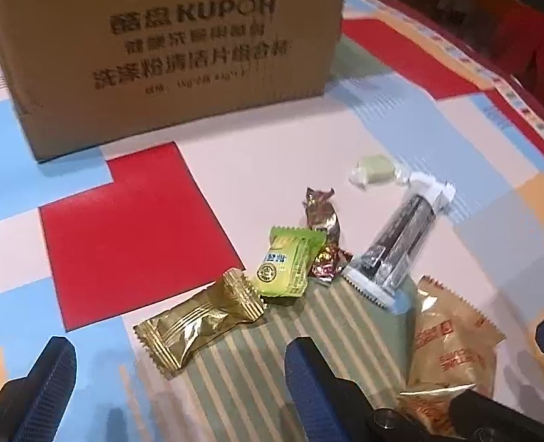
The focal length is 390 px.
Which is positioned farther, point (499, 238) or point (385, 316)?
point (499, 238)

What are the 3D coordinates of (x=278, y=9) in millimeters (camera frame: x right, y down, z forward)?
(11, -134, 220)

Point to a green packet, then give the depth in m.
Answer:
(288, 262), 0.183 m

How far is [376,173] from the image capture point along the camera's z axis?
0.805ft

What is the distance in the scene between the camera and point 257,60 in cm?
24.7

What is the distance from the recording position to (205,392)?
0.153 metres

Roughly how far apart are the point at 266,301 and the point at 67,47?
0.171m

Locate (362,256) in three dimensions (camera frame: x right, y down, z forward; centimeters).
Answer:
(5.1, 1.9, 20.9)

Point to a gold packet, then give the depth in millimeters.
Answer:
[201,320], 167 millimeters

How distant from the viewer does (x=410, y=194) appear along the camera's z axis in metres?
0.233

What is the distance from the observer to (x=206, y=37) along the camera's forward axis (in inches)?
8.41

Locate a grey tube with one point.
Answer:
(398, 235)

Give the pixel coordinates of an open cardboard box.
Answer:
(160, 32)

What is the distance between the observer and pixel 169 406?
0.146 meters

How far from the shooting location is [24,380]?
0.251ft

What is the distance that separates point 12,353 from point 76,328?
0.116 feet

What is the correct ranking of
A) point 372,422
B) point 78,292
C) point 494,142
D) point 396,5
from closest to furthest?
point 372,422 < point 78,292 < point 494,142 < point 396,5

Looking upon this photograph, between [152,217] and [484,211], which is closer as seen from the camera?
[152,217]

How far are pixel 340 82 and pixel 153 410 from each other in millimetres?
297

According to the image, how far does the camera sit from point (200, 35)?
0.210m

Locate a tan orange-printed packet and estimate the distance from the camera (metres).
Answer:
[451,357], 0.145 metres

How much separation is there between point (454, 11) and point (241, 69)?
2.846 feet

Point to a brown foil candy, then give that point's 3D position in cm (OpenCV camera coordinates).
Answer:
[324,213], at (2.8, -0.4, 20.2)
